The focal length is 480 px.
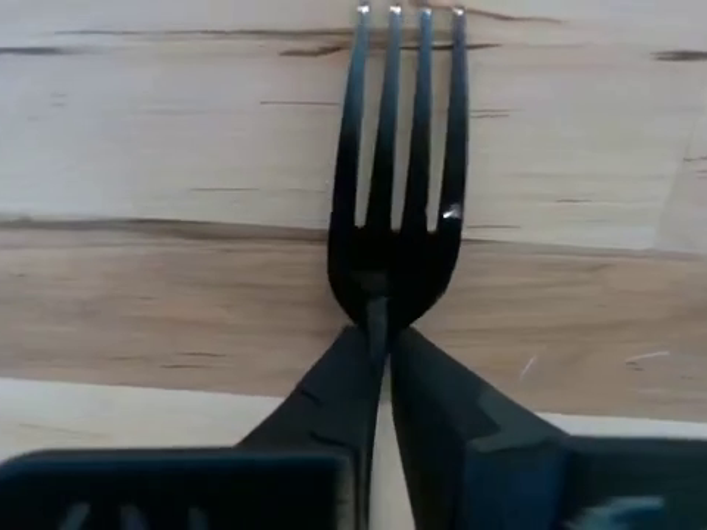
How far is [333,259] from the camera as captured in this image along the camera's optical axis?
0.091m

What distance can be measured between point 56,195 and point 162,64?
3.5cm

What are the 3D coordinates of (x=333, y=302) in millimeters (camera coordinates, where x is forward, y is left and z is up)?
(100, 4, -8)

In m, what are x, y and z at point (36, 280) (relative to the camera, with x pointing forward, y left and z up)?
(0.100, 0.069, -0.003)

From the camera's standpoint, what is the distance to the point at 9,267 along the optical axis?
3.88 inches

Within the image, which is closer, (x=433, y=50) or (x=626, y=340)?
(x=433, y=50)

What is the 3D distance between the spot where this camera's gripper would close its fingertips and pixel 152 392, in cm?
5.5

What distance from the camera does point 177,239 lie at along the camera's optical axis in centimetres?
9.6

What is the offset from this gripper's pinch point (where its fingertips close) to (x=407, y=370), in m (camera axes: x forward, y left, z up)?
(-0.024, -0.003, 0.000)

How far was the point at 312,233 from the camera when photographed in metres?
0.094

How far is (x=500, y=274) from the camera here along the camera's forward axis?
9.8 centimetres

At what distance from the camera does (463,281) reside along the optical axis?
9.9 cm

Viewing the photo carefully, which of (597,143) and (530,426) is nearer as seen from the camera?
(530,426)

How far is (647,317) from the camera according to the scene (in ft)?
0.334

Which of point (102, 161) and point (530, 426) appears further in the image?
point (102, 161)

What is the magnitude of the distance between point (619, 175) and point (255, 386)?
8.7cm

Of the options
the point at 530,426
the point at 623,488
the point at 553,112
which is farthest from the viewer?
the point at 553,112

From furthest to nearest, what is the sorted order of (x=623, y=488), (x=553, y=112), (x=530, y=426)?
(x=553, y=112) > (x=530, y=426) > (x=623, y=488)

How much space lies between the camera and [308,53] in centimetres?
8.2

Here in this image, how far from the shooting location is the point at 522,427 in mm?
63

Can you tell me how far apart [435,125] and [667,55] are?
0.041 m

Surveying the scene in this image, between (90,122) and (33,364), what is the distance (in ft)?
0.198

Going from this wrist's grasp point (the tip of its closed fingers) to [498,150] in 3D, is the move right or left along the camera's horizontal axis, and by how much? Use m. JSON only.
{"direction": "right", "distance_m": 0.020}

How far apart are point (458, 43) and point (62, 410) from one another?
0.392 ft

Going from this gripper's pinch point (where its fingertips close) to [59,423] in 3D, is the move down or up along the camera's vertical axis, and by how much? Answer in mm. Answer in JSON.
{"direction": "down", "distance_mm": 21}

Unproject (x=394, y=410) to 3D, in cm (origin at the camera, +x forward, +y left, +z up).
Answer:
(9.6, -0.8, -2.9)

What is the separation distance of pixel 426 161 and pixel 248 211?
36mm
